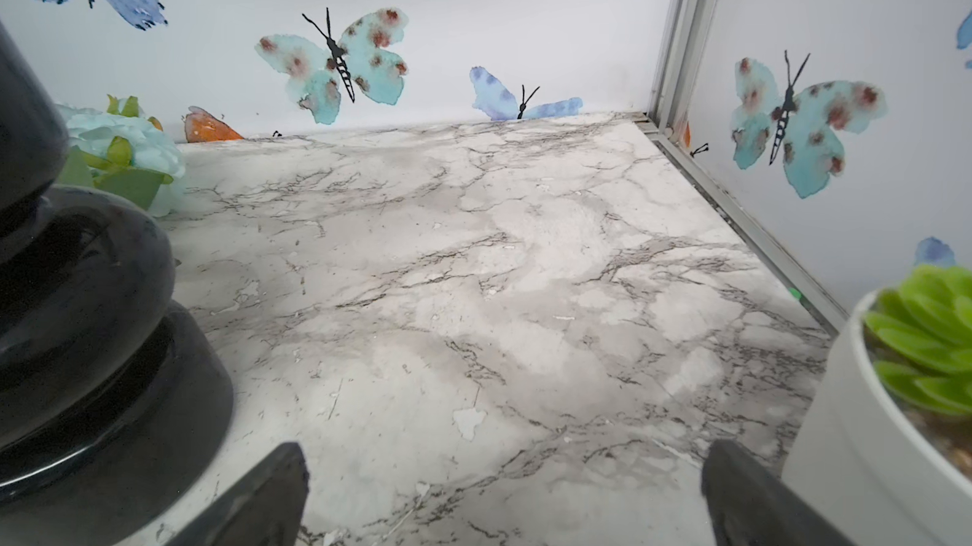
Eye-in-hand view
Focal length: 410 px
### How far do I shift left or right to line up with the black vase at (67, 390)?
13 cm left.

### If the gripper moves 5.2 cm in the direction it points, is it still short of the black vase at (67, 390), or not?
No.

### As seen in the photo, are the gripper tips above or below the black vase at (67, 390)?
Below.

